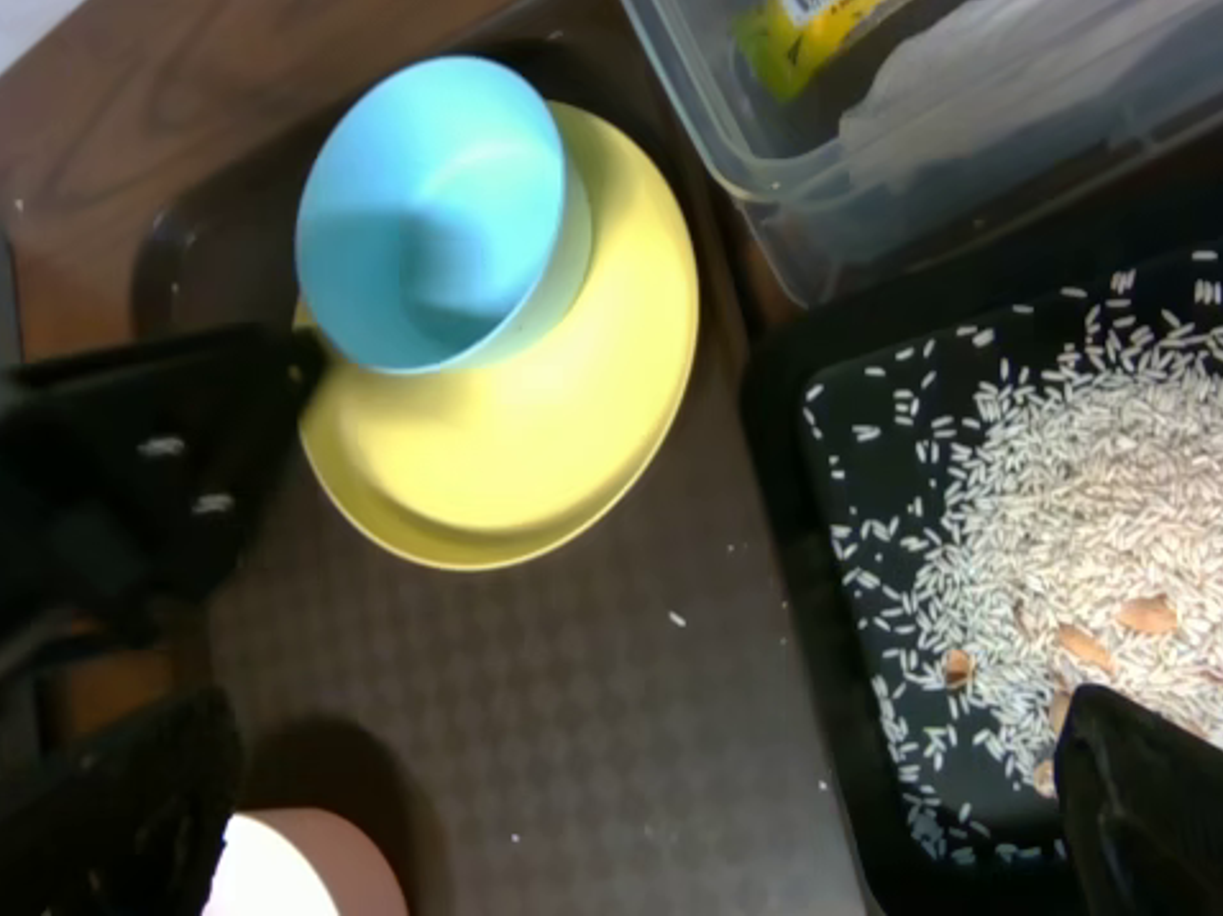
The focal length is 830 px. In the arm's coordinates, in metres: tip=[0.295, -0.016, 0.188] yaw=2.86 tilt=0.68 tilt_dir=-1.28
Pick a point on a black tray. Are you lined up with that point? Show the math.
Black tray: at (1073, 249)
Spot straight below the gripper: (874, 629)
Offset right in the picture ≈ 0.065 m
Offset up in the picture ≈ 0.119 m
Picture right, in the arm's axes = (cos(yaw), sin(yaw)) = (cos(2.86), sin(2.86)) = (-0.961, 0.278)
Picture up, in the arm's axes = (-sin(yaw), cos(yaw)) = (-0.278, -0.961)
Move = offset right × picture right + offset up × picture up = 0.065 × (-0.961, 0.278) + 0.119 × (-0.278, -0.961) = (-0.096, -0.096) m
New position = tip + move = (0.295, -0.016) + (-0.096, -0.096) = (0.199, -0.112) m
Distance to move = √((-0.096)² + (-0.096)²) = 0.136 m
Lined up (within 0.02 m)? 0.136 ≥ 0.02, so no
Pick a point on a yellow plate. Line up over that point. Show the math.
Yellow plate: at (477, 459)
Spot straight below the gripper: (874, 629)
Offset right in the picture ≈ -0.151 m
Offset up in the picture ≈ 0.061 m
Picture right, in the arm's axes = (cos(yaw), sin(yaw)) = (cos(2.86), sin(2.86)) = (-0.961, 0.278)
Picture up, in the arm's axes = (-sin(yaw), cos(yaw)) = (-0.278, -0.961)
Move = offset right × picture right + offset up × picture up = -0.151 × (-0.961, 0.278) + 0.061 × (-0.278, -0.961) = (0.128, -0.101) m
New position = tip + move = (0.295, -0.016) + (0.128, -0.101) = (0.423, -0.117) m
Distance to move = √(0.128² + (-0.101)²) = 0.163 m
Lined up to begin with (within 0.02 m)? 0.163 ≥ 0.02, so no
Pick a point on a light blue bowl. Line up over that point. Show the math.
Light blue bowl: at (443, 246)
Spot straight below the gripper: (874, 629)
Offset right in the picture ≈ -0.170 m
Offset up in the picture ≈ 0.151 m
Picture right, in the arm's axes = (cos(yaw), sin(yaw)) = (cos(2.86), sin(2.86)) = (-0.961, 0.278)
Picture up, in the arm's axes = (-sin(yaw), cos(yaw)) = (-0.278, -0.961)
Move = offset right × picture right + offset up × picture up = -0.170 × (-0.961, 0.278) + 0.151 × (-0.278, -0.961) = (0.121, -0.192) m
New position = tip + move = (0.295, -0.016) + (0.121, -0.192) = (0.416, -0.208) m
Distance to move = √(0.121² + (-0.192)²) = 0.227 m
Lined up to begin with (within 0.02 m)? 0.227 ≥ 0.02, so no
